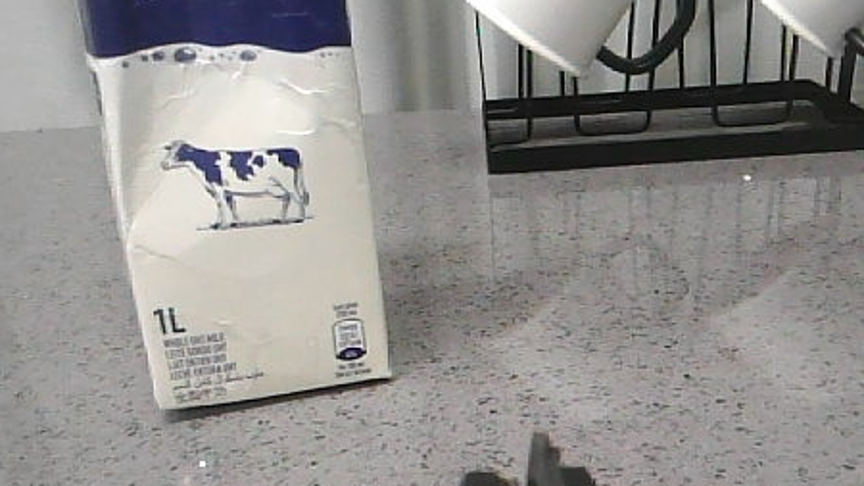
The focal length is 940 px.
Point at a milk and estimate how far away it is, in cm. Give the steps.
Position in the image: (221, 62)
Edge pixels: (105, 157), (360, 123)
Apparent size = √((360 − 105)² + (157 − 123)²) = 257 px
Real size ≈ 7.1 cm
Distance from the camera = focal length × real size / apparent size = 940 × 7.1 / 257 = 26.0 cm
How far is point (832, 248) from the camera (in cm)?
41.1
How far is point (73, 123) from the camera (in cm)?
69.4
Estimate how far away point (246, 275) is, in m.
0.29
